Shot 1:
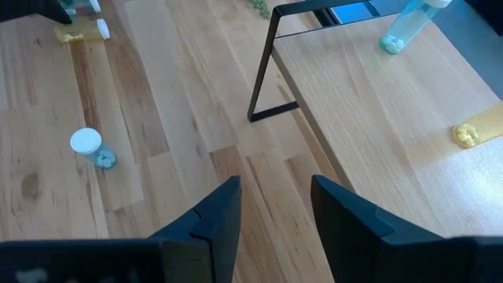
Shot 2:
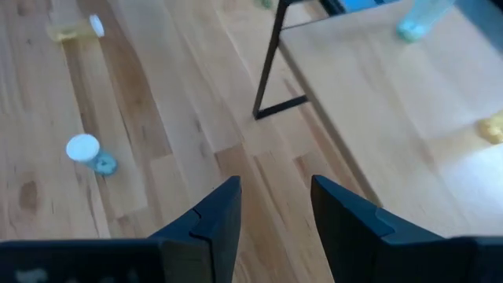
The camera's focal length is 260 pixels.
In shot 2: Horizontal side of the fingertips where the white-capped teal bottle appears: left
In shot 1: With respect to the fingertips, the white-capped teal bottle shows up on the left side of the frame.
